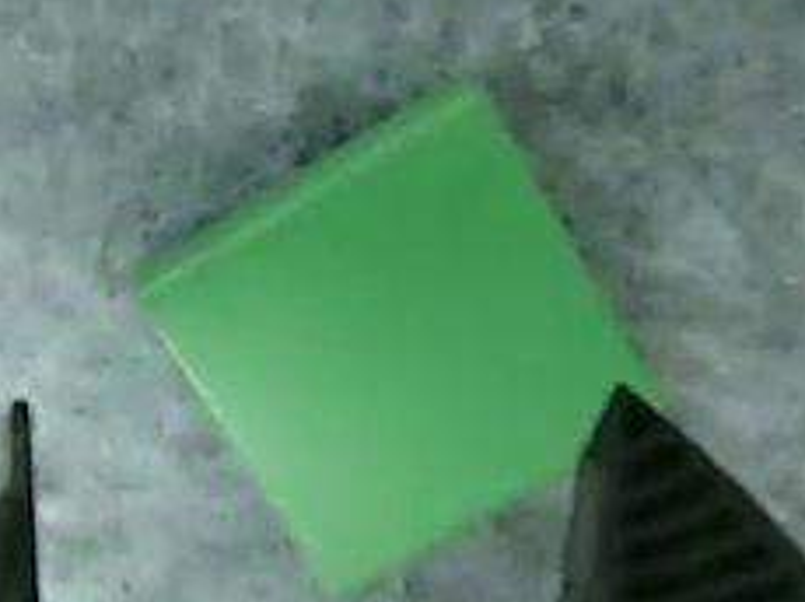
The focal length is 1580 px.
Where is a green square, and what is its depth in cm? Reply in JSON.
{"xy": [390, 330], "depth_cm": 14.0}
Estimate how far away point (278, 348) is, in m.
0.140
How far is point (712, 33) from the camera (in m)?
0.143
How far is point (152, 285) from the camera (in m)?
0.139
